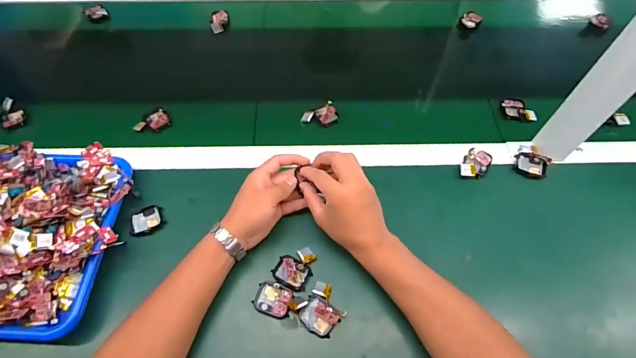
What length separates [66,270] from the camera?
0.451 m

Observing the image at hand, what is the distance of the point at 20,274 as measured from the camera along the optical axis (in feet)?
1.393

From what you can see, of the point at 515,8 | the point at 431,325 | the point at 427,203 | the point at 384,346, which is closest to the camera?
the point at 431,325

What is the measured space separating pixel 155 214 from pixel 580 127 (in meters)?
0.598

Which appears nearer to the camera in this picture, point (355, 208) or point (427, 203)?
point (355, 208)

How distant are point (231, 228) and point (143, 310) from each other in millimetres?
127

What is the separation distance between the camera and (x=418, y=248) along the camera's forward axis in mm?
491

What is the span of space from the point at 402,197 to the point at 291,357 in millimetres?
262

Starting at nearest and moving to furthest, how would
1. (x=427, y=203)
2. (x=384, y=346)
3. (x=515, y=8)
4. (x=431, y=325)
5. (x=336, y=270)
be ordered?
(x=431, y=325)
(x=384, y=346)
(x=336, y=270)
(x=427, y=203)
(x=515, y=8)

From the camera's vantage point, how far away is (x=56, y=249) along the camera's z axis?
43.1 centimetres

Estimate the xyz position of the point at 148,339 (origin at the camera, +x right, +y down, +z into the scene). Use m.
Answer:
(-0.182, 0.172, 0.385)

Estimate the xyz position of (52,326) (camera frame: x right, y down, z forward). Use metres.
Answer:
(-0.307, 0.171, 0.416)

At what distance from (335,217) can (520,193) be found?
290 mm

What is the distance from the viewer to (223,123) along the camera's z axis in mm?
607

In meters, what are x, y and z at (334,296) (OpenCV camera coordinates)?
(0.021, 0.149, 0.455)

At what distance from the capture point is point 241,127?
606 mm

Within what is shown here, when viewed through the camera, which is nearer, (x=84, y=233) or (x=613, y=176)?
(x=84, y=233)

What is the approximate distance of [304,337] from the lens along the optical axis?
16.95 inches

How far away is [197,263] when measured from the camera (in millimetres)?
420

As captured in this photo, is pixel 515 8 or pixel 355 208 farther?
pixel 515 8

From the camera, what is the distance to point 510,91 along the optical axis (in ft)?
2.955

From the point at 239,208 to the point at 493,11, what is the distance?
0.774 metres

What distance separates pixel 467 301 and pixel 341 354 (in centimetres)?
15.7
